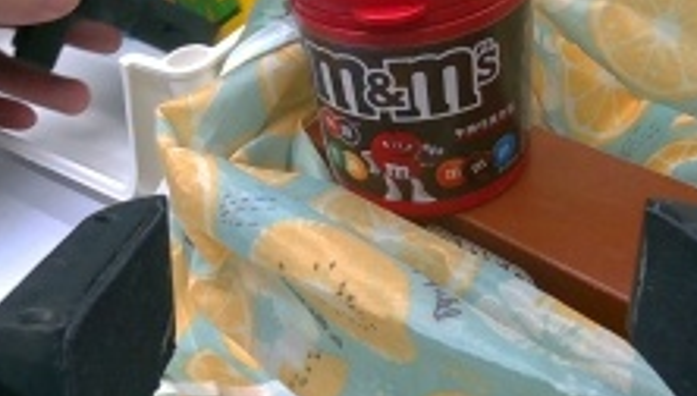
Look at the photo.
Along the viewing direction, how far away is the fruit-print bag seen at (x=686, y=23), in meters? Its depth is about 0.232 meters.
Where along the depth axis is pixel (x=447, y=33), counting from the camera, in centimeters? About 16.1 centimeters.
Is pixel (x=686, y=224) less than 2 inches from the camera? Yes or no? no
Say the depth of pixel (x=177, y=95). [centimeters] The camera is 24.1 centimeters from pixel (x=177, y=95).
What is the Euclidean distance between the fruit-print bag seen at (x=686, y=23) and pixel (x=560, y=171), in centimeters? Roughly 7.6 centimeters in a straight line.
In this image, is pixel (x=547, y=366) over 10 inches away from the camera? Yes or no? no
